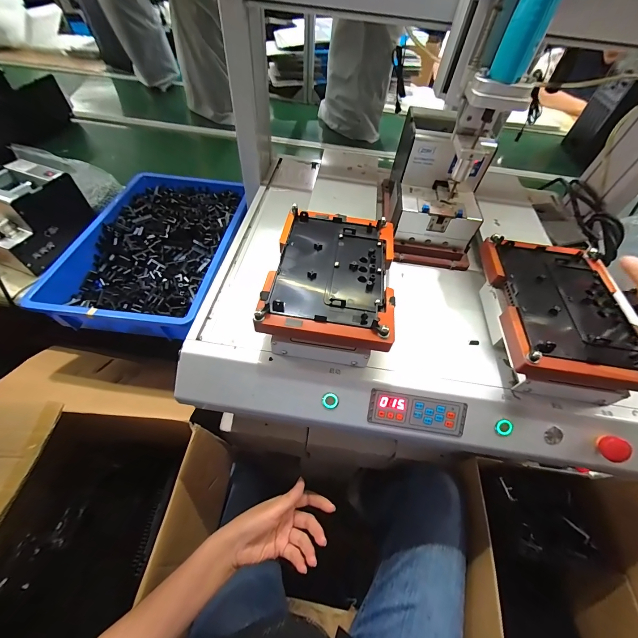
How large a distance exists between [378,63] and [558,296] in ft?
3.33

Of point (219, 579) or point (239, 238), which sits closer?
point (219, 579)

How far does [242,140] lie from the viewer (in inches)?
20.90

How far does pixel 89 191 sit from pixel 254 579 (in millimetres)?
901

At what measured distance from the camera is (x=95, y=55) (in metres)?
1.61

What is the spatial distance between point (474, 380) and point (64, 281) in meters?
0.77

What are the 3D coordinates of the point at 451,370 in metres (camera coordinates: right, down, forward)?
(0.173, 0.068, 0.379)

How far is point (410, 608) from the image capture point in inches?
17.81

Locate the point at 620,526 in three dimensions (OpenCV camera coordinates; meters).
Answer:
(0.483, 0.332, 0.464)

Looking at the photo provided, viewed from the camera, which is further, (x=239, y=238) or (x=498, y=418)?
(x=239, y=238)

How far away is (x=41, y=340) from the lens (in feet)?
2.79

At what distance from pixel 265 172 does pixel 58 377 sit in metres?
0.59

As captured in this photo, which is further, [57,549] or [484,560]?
[57,549]

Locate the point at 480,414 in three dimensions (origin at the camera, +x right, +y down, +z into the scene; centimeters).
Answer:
(19.9, 11.7, 35.6)

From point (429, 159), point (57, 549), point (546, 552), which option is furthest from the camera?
point (57, 549)

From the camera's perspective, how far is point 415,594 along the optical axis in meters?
0.45

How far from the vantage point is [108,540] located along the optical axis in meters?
0.60

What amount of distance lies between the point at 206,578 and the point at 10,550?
0.56 metres

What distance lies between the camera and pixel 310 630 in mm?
399

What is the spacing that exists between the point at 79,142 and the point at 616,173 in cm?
161.9

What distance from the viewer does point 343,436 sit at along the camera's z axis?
25.04 inches

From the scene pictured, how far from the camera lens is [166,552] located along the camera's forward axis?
426mm

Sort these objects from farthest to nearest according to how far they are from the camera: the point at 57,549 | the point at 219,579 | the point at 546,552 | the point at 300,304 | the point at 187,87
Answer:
1. the point at 187,87
2. the point at 57,549
3. the point at 546,552
4. the point at 219,579
5. the point at 300,304
